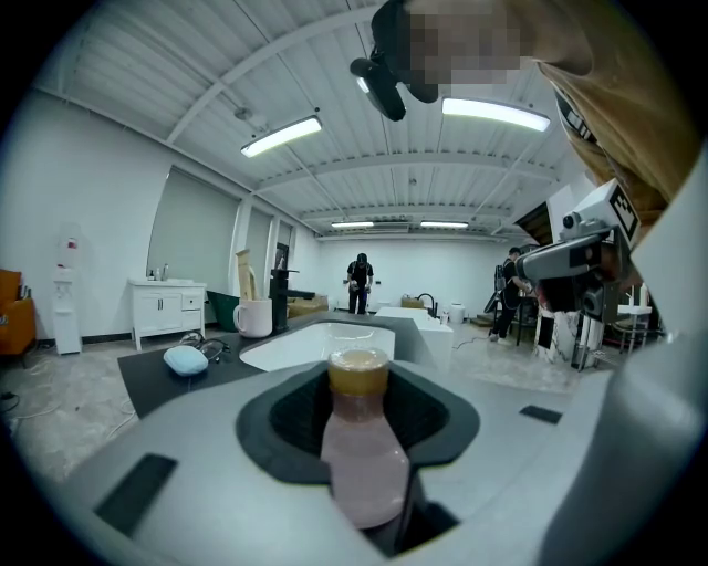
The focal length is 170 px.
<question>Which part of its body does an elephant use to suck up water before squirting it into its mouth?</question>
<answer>An elephant uses its trunk.</answer>
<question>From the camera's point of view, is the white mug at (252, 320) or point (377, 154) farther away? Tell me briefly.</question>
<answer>Point (377, 154).</answer>
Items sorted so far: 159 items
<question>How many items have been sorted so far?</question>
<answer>So far, 159 items have been sorted.</answer>
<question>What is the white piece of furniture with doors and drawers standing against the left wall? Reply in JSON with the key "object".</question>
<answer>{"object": "cabinet"}</answer>
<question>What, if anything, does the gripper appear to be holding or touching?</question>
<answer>It appears to be touching a pale pinkish, bottle-shaped object with a yellowish top.</answer>
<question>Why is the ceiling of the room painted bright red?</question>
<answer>It isn't red; the ceiling is whitish.</answer>
